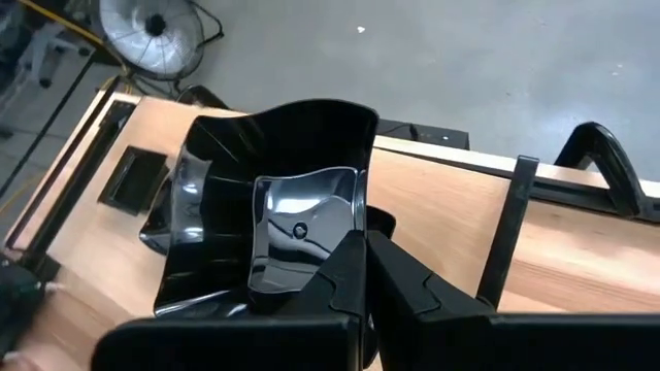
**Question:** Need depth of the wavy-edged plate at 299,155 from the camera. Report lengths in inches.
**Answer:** Estimated at 5.7 inches.

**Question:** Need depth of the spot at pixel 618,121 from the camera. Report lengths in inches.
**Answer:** Estimated at 44.5 inches.

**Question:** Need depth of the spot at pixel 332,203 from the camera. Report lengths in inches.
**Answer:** Estimated at 5.5 inches.

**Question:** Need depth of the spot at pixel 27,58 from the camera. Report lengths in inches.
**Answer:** Estimated at 101.7 inches.

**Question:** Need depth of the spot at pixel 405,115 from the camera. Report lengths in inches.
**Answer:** Estimated at 56.2 inches.

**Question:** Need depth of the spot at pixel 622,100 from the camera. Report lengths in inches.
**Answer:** Estimated at 45.3 inches.

